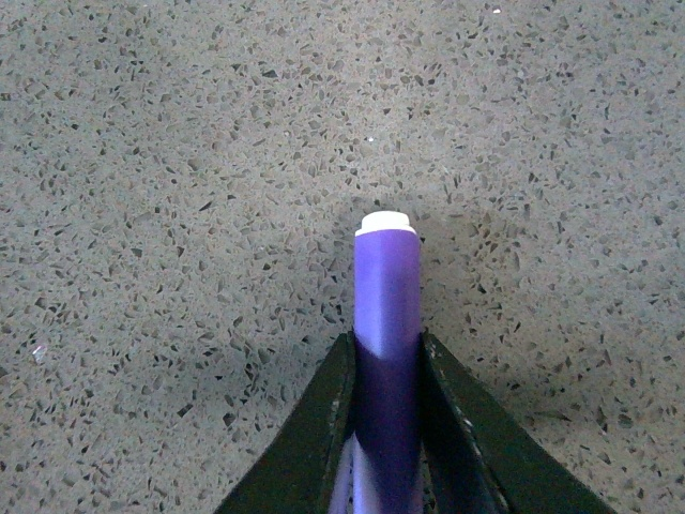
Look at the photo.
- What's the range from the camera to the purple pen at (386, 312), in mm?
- Approx. 93mm
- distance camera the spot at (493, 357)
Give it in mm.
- Approx. 105mm
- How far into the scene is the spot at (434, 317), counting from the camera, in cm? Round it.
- Approx. 11cm
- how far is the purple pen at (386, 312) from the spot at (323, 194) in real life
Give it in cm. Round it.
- Approx. 4cm
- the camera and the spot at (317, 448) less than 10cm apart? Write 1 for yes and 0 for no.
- 1
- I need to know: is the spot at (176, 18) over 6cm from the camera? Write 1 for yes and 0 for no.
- 1
